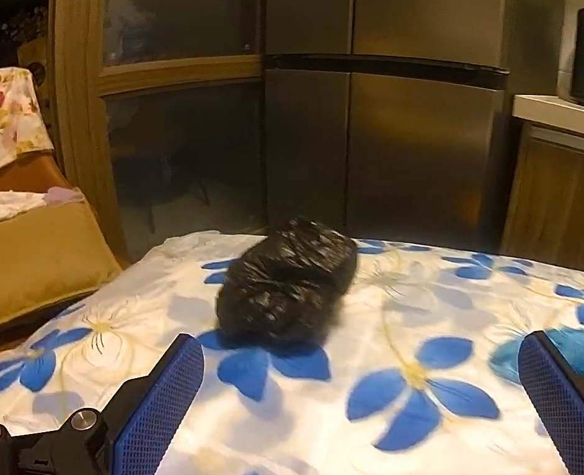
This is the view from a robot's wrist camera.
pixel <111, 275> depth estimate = 63.6cm.
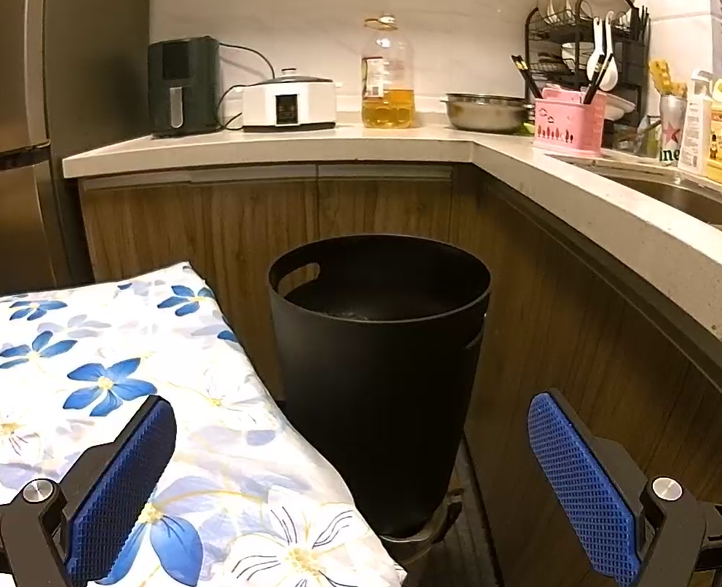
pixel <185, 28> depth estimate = 124.6cm.
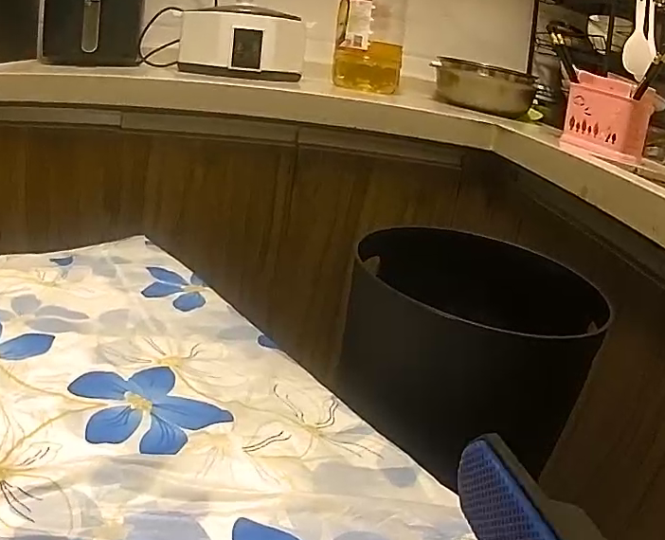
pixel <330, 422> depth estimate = 38.5cm.
